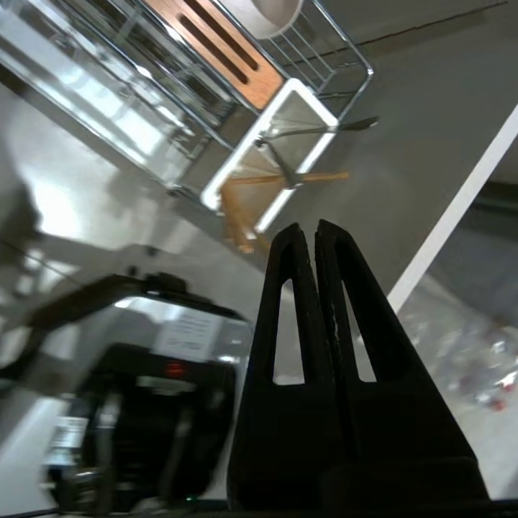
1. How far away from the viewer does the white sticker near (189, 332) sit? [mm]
857 millimeters
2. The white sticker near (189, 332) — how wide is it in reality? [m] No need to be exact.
0.10 meters
